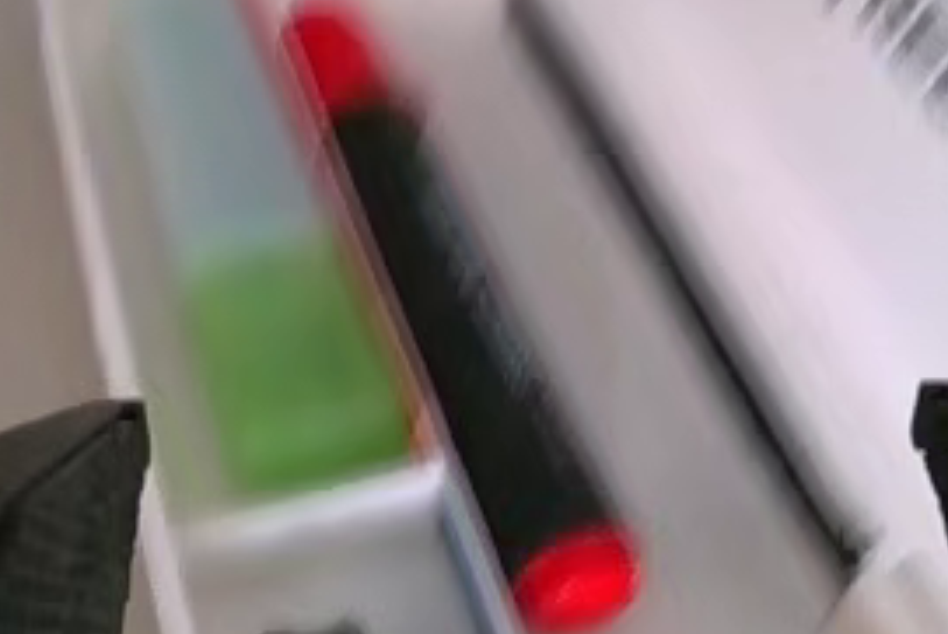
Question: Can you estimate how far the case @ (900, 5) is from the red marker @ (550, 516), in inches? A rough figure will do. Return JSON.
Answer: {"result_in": 3}

